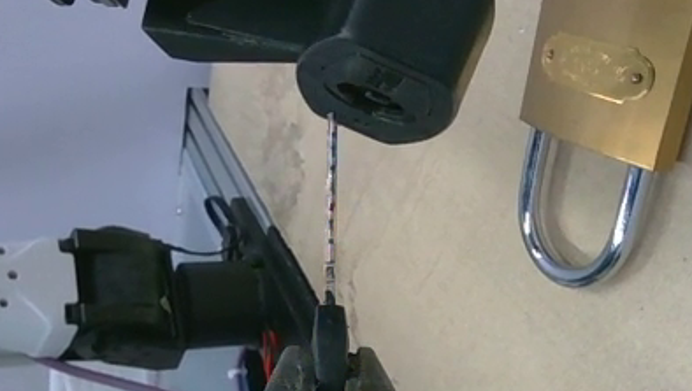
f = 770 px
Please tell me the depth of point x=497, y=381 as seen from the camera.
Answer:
31.1 centimeters.
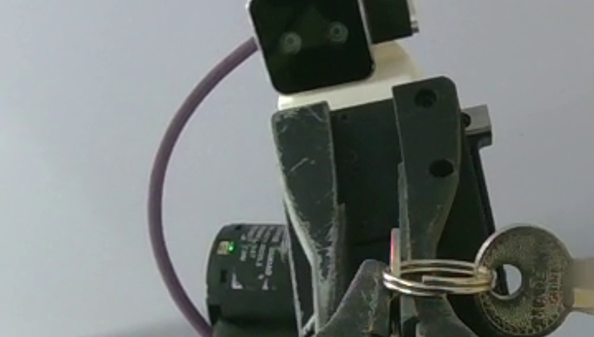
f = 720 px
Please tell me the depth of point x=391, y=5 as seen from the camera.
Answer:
26.9 centimeters.
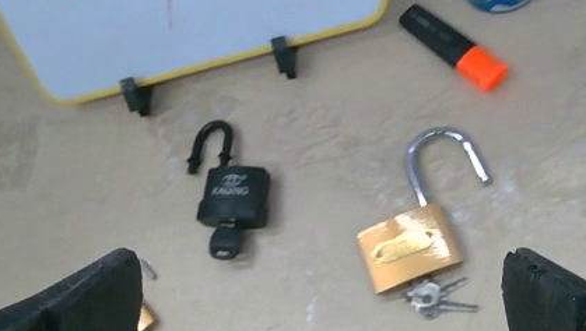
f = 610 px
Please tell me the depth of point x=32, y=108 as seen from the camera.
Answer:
65.6 centimeters.
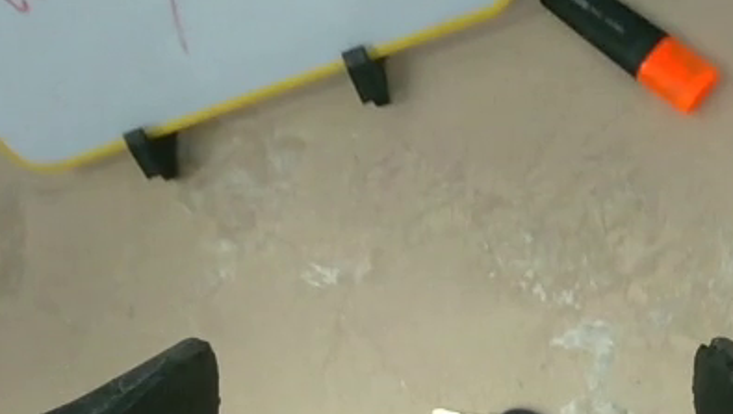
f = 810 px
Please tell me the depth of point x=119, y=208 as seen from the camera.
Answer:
55.3 centimeters.
